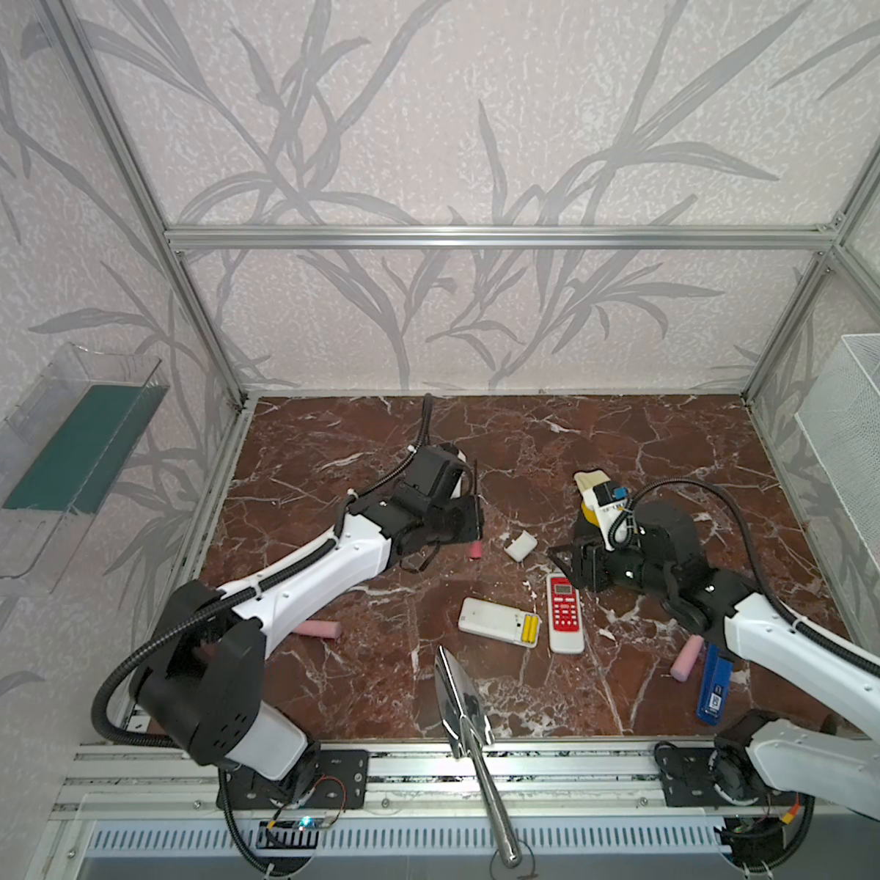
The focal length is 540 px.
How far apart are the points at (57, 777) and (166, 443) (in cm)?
53.9
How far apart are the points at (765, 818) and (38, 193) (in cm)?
128.9
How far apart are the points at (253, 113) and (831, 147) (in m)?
0.925
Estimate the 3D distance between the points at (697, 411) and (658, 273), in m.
0.336
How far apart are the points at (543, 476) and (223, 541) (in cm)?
63.1
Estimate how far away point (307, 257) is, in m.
1.026
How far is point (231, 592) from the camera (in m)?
0.470
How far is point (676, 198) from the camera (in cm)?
94.5
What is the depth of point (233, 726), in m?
0.456
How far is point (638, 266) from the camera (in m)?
1.051
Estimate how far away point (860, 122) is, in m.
0.848
